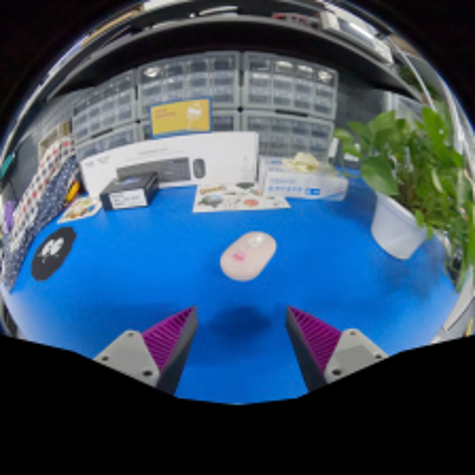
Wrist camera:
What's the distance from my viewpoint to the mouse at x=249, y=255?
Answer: 24.6 cm
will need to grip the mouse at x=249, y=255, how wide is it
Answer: 5.4 cm
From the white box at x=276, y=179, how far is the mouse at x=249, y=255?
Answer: 23.1 cm
